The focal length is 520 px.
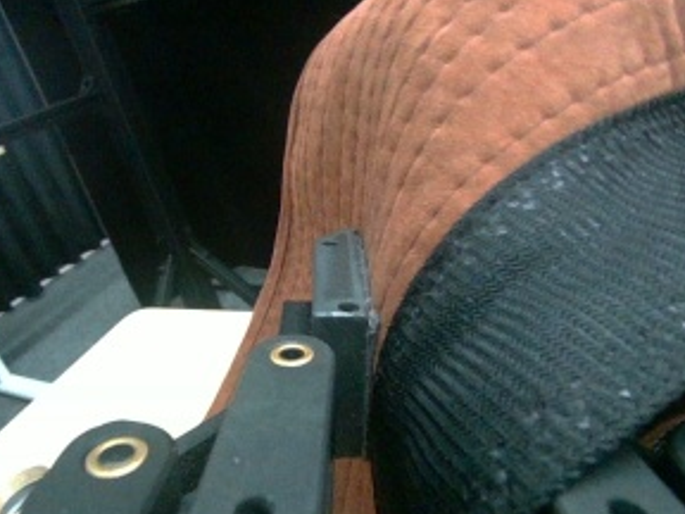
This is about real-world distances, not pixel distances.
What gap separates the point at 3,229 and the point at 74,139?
3.258ft

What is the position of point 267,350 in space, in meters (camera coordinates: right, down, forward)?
(-0.011, 0.014, 0.075)

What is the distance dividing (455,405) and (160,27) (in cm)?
139.4

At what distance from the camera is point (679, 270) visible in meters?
0.062

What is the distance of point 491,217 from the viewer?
0.072 m

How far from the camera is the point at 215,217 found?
1.565 meters

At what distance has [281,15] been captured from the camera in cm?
110.5

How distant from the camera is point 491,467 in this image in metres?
0.062

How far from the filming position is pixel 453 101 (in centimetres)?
9.3

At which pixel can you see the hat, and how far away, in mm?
[533,103], 97 mm

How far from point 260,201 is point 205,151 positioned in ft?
0.669

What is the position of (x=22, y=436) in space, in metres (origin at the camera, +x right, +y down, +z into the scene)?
(-0.297, 0.167, 0.464)

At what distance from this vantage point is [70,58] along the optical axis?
1.322 metres

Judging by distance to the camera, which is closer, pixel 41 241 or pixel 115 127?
pixel 115 127

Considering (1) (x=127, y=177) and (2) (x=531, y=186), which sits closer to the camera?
(2) (x=531, y=186)

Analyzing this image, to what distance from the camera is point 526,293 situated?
0.220 ft

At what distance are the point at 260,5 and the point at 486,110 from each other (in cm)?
115.8

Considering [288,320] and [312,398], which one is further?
[288,320]
